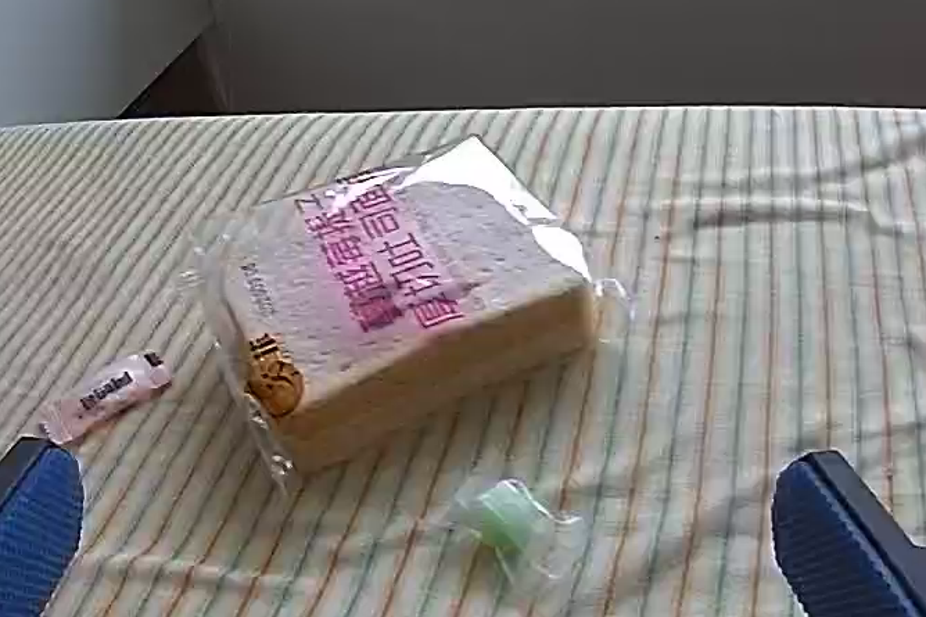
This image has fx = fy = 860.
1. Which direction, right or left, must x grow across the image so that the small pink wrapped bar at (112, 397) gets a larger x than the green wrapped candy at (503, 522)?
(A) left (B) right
A
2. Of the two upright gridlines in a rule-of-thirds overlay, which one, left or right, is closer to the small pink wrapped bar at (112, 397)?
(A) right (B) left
B
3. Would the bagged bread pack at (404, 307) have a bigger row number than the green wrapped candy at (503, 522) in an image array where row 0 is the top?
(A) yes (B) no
B
